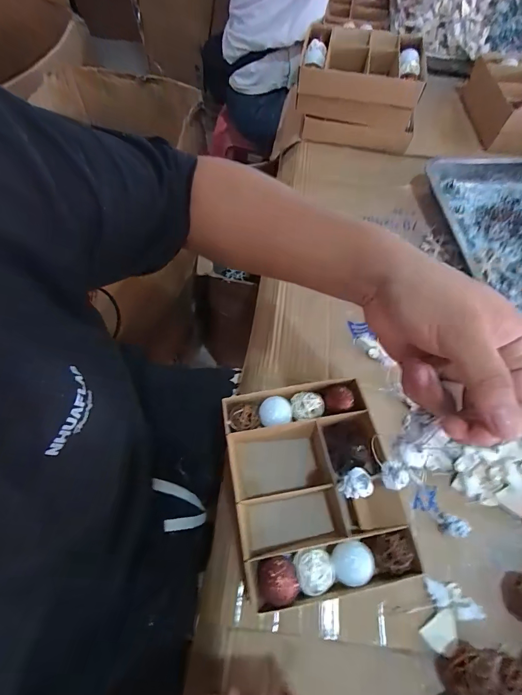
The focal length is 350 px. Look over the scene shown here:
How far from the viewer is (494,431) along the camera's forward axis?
18.5cm

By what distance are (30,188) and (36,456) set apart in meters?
0.181

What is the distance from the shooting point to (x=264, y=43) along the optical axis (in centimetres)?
90.3

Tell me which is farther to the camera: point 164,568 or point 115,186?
point 164,568

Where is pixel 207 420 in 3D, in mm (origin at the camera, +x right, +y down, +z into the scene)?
(-79, 107, 515)

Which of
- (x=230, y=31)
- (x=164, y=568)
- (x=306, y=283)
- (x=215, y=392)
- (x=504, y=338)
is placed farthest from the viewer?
(x=230, y=31)

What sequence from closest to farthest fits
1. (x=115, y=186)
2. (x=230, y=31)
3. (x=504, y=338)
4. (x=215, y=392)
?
(x=504, y=338) < (x=115, y=186) < (x=215, y=392) < (x=230, y=31)

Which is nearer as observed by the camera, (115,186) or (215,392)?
(115,186)

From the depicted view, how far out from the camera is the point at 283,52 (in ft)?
2.900

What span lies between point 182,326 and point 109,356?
1.983ft

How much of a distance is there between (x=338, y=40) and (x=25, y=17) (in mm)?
1379

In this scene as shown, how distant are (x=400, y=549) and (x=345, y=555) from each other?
0.053 meters

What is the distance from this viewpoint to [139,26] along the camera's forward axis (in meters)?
1.900

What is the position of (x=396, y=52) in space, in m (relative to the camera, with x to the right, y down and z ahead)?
(0.233, -0.508, 0.601)

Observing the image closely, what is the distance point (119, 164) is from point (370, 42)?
0.614 m

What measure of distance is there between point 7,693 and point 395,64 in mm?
943

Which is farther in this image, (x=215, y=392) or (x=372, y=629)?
(x=215, y=392)

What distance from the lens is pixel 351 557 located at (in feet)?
1.118

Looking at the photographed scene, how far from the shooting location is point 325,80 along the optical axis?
0.584 meters

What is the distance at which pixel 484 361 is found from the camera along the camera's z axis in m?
0.184

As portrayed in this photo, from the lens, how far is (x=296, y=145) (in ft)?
2.379

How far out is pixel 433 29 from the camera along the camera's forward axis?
2.611 ft

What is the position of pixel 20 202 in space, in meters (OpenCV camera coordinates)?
(-0.144, -0.087, 0.208)
